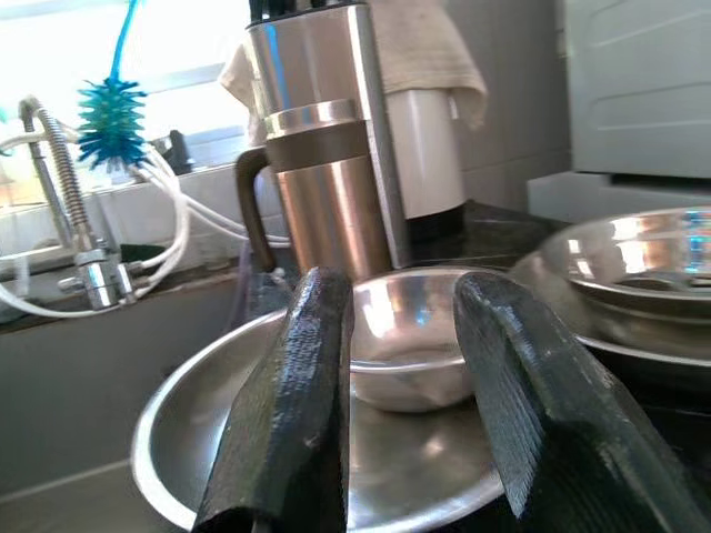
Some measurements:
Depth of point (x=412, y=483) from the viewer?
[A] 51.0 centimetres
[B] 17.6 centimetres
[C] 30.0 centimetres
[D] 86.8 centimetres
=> B
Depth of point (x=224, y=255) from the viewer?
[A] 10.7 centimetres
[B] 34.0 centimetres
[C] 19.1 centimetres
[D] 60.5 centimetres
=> D
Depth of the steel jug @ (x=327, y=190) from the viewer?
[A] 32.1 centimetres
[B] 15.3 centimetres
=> A
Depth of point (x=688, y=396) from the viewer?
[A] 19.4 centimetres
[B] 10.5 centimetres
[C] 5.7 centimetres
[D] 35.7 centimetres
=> A
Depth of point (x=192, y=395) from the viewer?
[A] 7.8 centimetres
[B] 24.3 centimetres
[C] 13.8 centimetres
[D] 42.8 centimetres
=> B
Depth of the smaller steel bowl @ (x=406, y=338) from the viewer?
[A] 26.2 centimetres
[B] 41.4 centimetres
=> A
